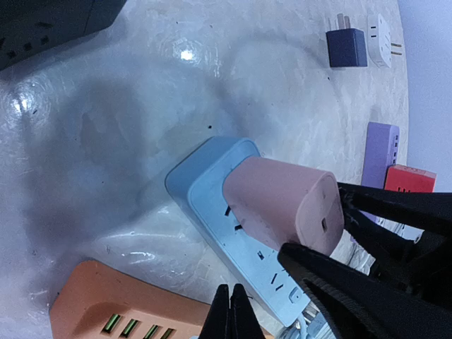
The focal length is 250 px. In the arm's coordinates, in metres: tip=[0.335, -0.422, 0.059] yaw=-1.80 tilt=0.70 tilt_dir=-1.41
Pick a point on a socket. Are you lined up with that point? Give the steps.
Socket: pixel (195, 183)
Where the gripper would land if it went straight down: (174, 247)
Offset right in the image ~ 0.000 m
Offset up in the image ~ 0.043 m
Image right, in the arm's axes = (cos(yaw), sin(yaw)) = (cos(-1.80), sin(-1.80)) = (-0.227, -0.974)
Image up, in the arm's axes = (-sin(yaw), cos(yaw)) = (0.974, -0.227)
Move = offset right * image right + offset up * image up = 0.000 * (-0.227, -0.974) + 0.043 * (0.974, -0.227) = (0.042, -0.010) m
Goal = tip + move = (0.335, -0.422) + (0.042, -0.010) = (0.377, -0.432) m
Distance to move = sqrt(0.042**2 + (-0.010)**2) = 0.043 m
Lined up (within 0.02 m)? 0.043 >= 0.02, so no
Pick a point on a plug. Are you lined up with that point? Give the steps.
Plug: pixel (346, 42)
Where the gripper would land if it went straight down: (174, 247)
Offset right in the image ~ 0.147 m
Offset up in the image ~ 0.136 m
Image right, in the arm's axes = (cos(yaw), sin(yaw)) = (cos(-1.80), sin(-1.80)) = (-0.227, -0.974)
Image up, in the arm's axes = (-sin(yaw), cos(yaw)) = (0.974, -0.227)
Move = offset right * image right + offset up * image up = 0.147 * (-0.227, -0.974) + 0.136 * (0.974, -0.227) = (0.099, -0.174) m
Goal = tip + move = (0.335, -0.422) + (0.099, -0.174) = (0.434, -0.596) m
Distance to move = sqrt(0.099**2 + (-0.174)**2) = 0.200 m
Lined up (within 0.02 m)? 0.200 >= 0.02, so no
